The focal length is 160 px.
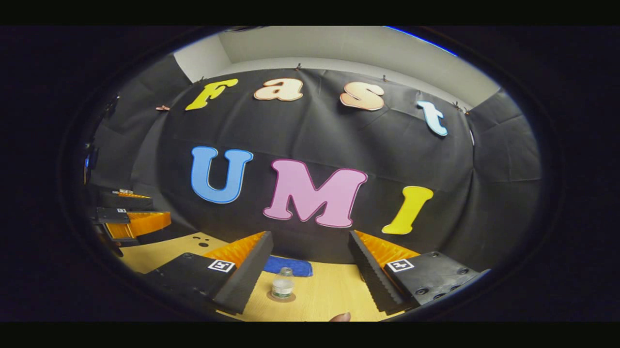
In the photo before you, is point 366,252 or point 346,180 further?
point 346,180

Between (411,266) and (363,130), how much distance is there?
0.698 meters

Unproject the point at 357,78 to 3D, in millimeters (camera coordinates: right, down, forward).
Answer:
(296, -737, 683)

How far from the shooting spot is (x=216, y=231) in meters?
0.726

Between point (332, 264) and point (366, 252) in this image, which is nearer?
point (366, 252)

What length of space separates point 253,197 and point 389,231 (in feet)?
2.145

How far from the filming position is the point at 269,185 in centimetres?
66.9

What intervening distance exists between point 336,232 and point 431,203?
1.749 ft

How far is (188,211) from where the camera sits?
0.656m

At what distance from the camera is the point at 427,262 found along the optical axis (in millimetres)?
66

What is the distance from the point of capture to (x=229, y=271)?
70 mm

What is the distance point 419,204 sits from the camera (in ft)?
2.107

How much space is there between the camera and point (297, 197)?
2.160 ft

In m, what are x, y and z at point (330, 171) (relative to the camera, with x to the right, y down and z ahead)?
(0.099, -0.084, 0.649)

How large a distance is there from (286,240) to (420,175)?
735 millimetres

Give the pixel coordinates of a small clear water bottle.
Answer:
(282,286)

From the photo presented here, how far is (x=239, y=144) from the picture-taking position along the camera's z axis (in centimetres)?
67.3
